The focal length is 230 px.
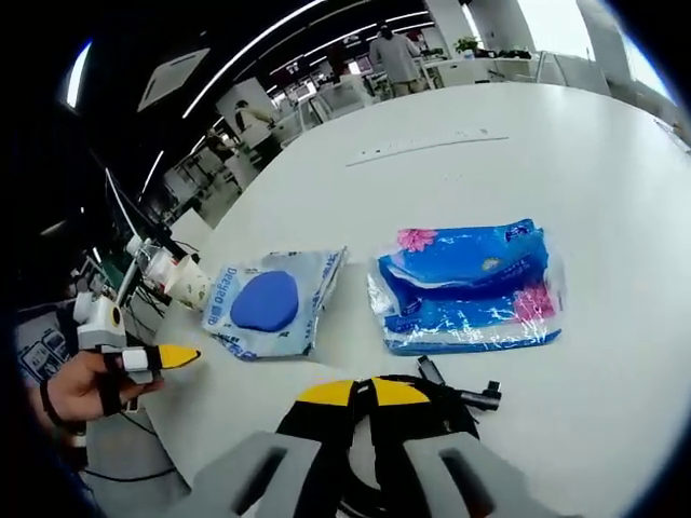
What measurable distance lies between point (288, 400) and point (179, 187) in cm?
552.4

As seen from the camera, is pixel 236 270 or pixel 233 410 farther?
pixel 236 270

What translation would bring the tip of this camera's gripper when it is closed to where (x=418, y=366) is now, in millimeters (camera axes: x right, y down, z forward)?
(30, 9, 13)

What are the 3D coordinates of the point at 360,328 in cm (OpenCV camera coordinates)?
(0.3, 4.7, 18.0)

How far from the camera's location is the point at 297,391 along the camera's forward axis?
6.52 inches

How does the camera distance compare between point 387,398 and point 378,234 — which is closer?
point 387,398

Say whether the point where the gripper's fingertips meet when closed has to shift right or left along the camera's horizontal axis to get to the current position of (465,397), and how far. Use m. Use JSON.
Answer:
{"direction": "right", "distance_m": 0.048}

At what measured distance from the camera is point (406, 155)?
330 millimetres

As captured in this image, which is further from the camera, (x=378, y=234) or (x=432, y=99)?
(x=432, y=99)

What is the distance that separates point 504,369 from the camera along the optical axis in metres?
0.112

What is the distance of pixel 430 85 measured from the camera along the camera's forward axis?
1889mm

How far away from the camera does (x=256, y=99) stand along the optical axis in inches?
133.82

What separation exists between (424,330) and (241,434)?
0.636 ft

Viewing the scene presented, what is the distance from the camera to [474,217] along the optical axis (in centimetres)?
19.7

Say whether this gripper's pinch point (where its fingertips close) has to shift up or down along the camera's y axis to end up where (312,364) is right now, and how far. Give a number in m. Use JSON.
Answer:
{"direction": "down", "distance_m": 0.022}

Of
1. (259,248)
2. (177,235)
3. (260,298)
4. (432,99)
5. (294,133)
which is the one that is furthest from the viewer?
(294,133)

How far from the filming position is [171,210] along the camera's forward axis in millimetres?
3582

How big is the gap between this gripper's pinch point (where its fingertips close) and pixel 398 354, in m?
0.031

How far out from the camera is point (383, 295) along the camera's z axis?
0.528 feet

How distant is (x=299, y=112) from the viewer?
2199mm

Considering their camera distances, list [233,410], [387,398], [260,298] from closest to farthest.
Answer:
[387,398] < [233,410] < [260,298]

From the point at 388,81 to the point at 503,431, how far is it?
3416mm

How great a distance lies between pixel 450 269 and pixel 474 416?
0.104 metres

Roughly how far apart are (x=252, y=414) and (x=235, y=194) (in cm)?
446.4

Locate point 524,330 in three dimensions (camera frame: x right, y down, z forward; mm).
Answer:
(110, 39, 117)

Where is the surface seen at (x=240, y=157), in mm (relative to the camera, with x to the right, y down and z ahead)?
(-1975, -1931, 3155)

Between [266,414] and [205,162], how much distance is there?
5.384 meters
